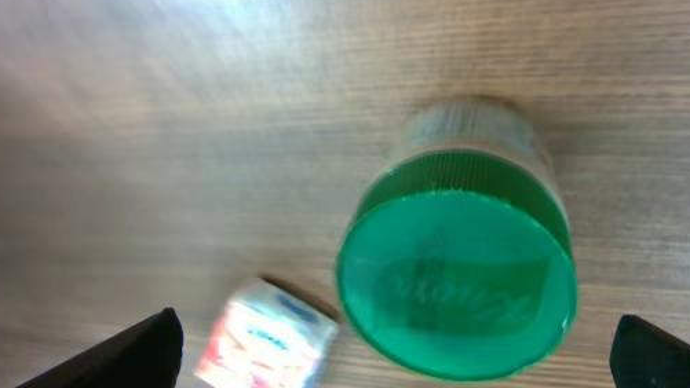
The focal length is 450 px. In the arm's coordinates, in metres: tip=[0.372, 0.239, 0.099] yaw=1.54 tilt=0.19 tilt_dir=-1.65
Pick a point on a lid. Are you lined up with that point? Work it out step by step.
Lid: pixel (457, 281)
Where the gripper would land: (415, 263)
Offset right in the image ~ 0.011 m
Offset up in the image ~ -0.004 m
Image right, in the arm's axes = (cos(yaw), sin(yaw)) = (cos(1.54), sin(1.54)) = (0.031, 1.000)
Image up, in the arm's axes = (-sin(yaw), cos(yaw)) = (-1.000, 0.031)
Move = offset right * image right + offset up * image up = 0.011 * (0.031, 1.000) + (-0.004) * (-1.000, 0.031) = (0.004, 0.011) m
Goal = tip + move = (0.372, 0.239) + (0.004, 0.011) = (0.376, 0.250) m
Distance to move = sqrt(0.004**2 + 0.011**2) = 0.012 m
Lined up (within 0.02 m)? 0.012 < 0.02, so yes
